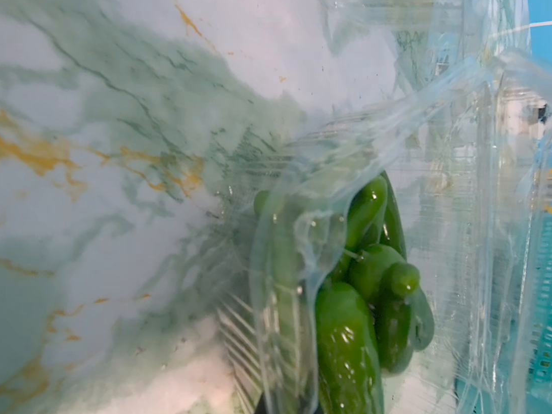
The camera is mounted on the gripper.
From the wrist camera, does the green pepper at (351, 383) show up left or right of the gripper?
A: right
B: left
A: right
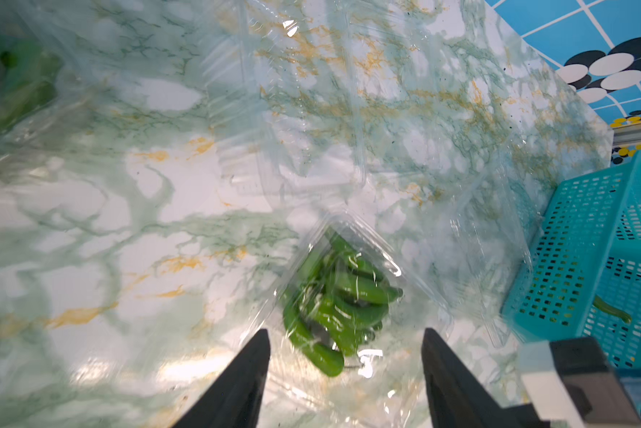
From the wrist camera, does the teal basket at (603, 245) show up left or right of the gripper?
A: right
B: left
A: right
